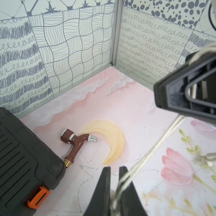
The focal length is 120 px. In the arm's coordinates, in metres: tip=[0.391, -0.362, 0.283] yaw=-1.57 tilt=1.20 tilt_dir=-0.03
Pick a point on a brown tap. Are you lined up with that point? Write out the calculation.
Brown tap: at (75, 143)
Spot straight below the gripper: (107, 206)
Error right in the picture ≈ -0.105 m
Error up in the picture ≈ 0.140 m
Picture right, in the arm's axes = (cos(yaw), sin(yaw)) = (cos(-1.57), sin(-1.57)) = (0.001, -1.000)
Picture up, in the arm's axes = (-sin(yaw), cos(yaw)) = (1.000, 0.001)
Move = error right × picture right + error up × picture up = -0.105 × (0.001, -1.000) + 0.140 × (1.000, 0.001) = (0.140, 0.105) m
Target = tip + move = (0.391, -0.362) + (0.140, 0.105) = (0.531, -0.257) m
Distance to move = √(0.140² + 0.105²) = 0.175 m
Lined up (within 0.02 m)? 0.175 ≥ 0.02, so no
